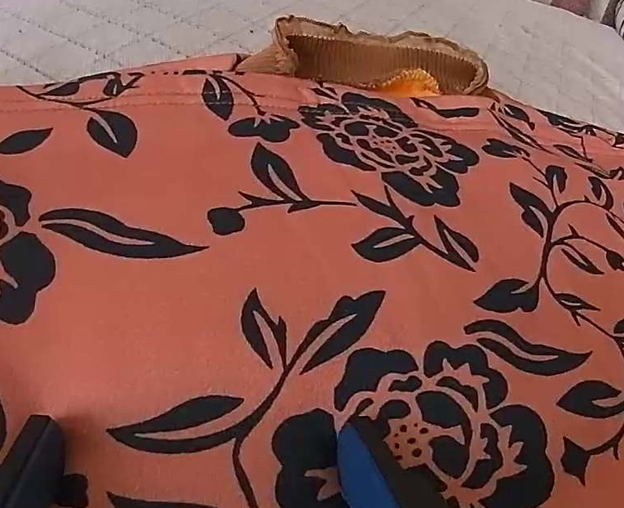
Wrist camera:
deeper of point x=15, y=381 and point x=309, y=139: point x=309, y=139
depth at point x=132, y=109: 18 cm
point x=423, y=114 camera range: 23 cm
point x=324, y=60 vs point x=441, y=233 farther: point x=324, y=60
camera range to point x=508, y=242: 18 cm
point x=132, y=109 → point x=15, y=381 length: 12 cm
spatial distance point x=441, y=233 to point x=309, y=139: 6 cm
